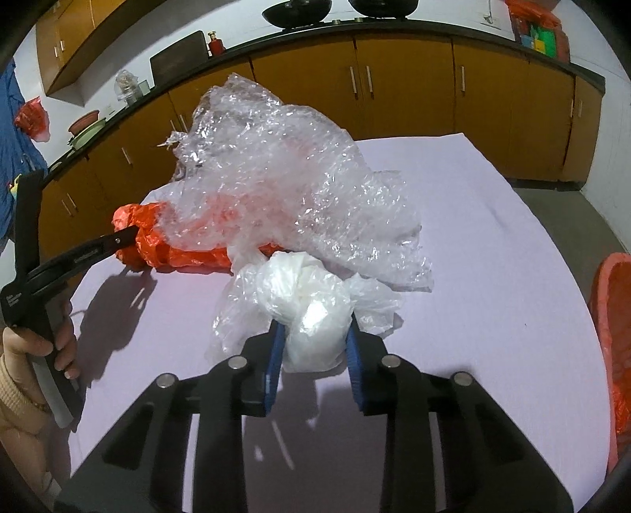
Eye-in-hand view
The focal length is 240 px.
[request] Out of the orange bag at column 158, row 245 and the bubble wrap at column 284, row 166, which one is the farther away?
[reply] The farther one is the orange bag.
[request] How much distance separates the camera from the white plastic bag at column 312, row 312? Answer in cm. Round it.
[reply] It's roughly 10 centimeters from the lens.
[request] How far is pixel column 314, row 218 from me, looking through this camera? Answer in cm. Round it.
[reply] I'd estimate 13 centimeters.
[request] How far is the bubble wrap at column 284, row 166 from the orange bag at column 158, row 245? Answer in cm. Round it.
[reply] That's roughly 15 centimeters.
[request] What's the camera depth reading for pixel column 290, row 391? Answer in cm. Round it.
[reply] Maybe 12 centimeters.
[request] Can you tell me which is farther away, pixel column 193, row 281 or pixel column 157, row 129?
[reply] I'd go with pixel column 157, row 129.
